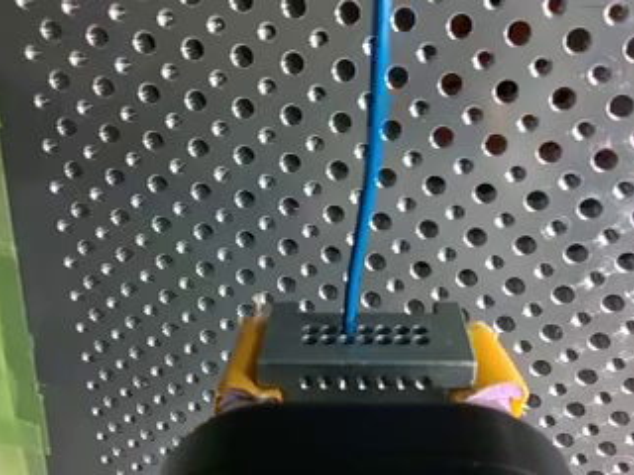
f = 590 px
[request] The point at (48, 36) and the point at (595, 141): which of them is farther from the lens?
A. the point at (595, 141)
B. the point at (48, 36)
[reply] B
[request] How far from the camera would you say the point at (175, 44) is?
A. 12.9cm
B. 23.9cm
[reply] B
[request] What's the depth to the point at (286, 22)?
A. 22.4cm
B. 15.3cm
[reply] A
